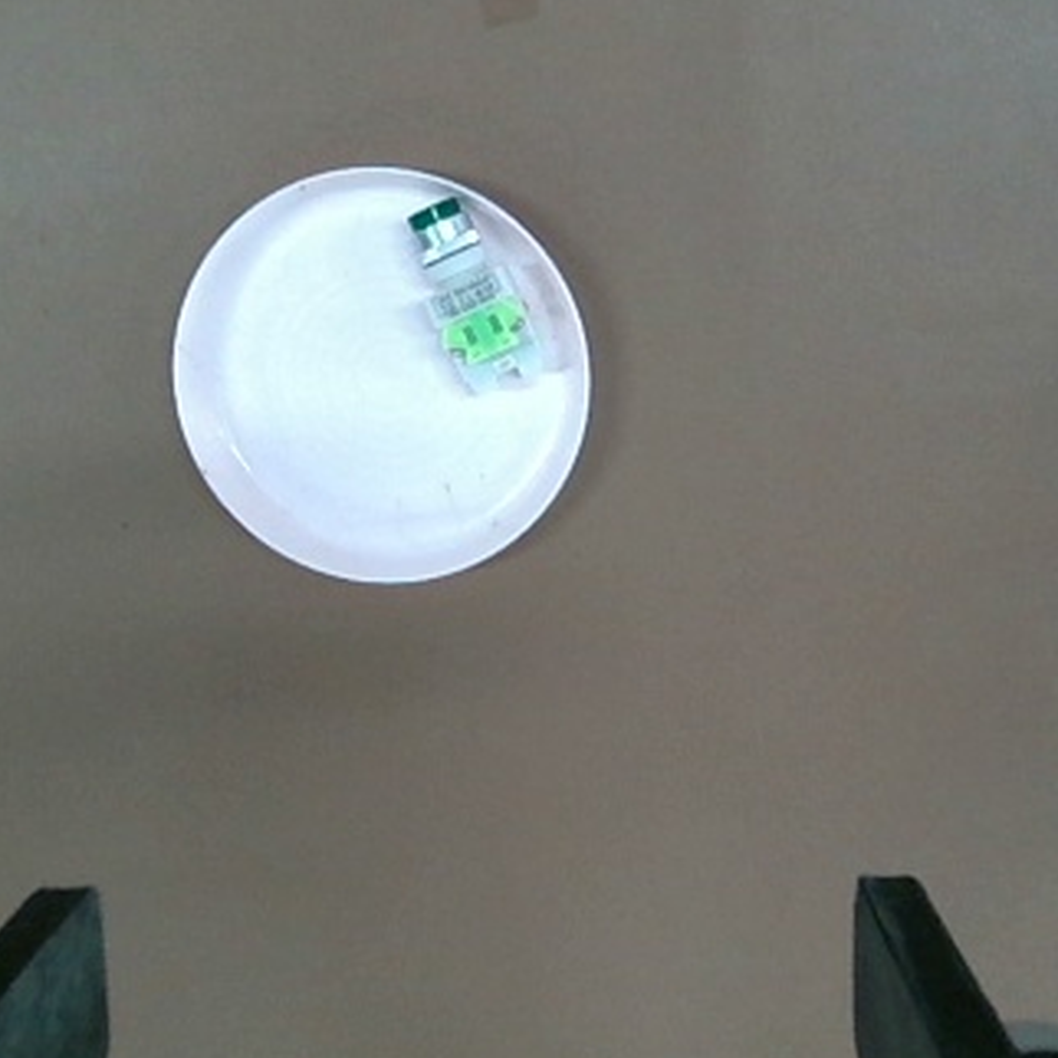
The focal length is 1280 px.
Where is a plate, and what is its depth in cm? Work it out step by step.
Position in the image: (343, 445)
Opposite edges: (175, 374), (589, 374)
Apparent size = 589 - 175 = 414 px
Physical size ≈ 18.6 cm
Depth = focal length · physical size / apparent size = 1280 · 18.6 / 414 = 57.5 cm
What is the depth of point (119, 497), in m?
0.593
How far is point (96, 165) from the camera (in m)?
0.565
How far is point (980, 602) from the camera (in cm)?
58.2
